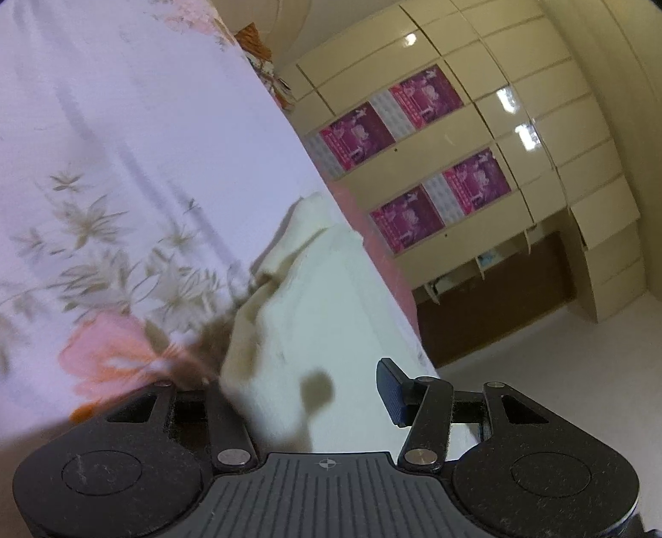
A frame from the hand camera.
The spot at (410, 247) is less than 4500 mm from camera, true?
yes

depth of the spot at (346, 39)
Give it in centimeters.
approximately 198.8 cm

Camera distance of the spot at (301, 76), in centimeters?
approximately 214.5 cm

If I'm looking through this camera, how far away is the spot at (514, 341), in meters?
approximately 3.091 m

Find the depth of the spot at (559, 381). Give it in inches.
approximately 87.8 in

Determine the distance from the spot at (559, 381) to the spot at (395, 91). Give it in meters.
approximately 2.801 m

